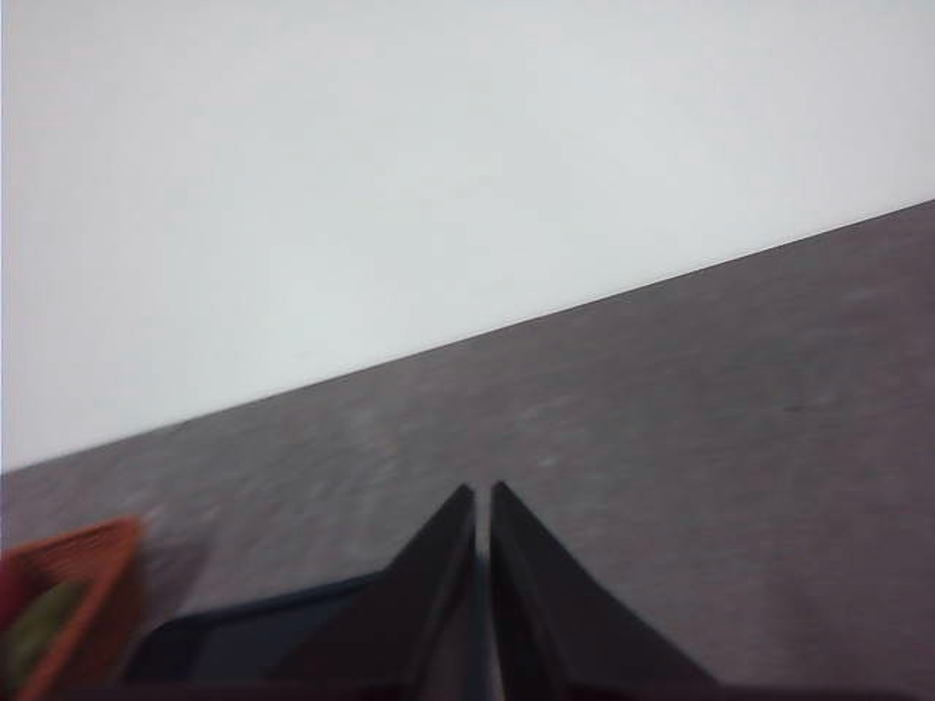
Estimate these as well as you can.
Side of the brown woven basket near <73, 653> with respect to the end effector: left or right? left
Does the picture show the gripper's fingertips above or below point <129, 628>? above
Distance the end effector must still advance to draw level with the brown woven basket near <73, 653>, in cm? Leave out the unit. 22.5
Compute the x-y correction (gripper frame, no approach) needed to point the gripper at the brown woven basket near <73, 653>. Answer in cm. left by 26.5 and down by 26.9
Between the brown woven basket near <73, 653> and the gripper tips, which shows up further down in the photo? the brown woven basket near <73, 653>
